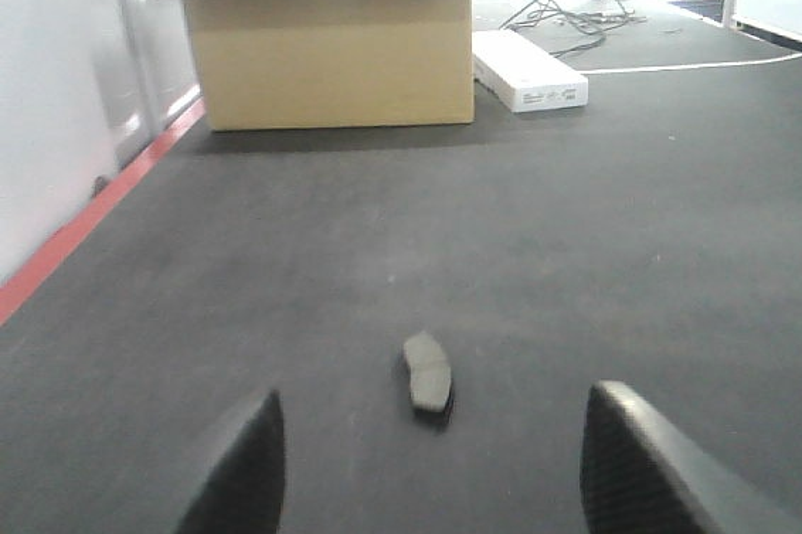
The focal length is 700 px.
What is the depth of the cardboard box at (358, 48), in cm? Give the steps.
Actual size ≈ 44.5 cm
Endpoints: (194, 54), (470, 45)
Size in the image = √((470 - 194)² + (54 - 45)²) = 276 px
Distance = focal length × actual size / size in the image = 700 × 44.5 / 276 = 112.9 cm
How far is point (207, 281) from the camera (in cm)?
72.0
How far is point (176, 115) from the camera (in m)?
1.354
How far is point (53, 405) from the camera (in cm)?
54.7
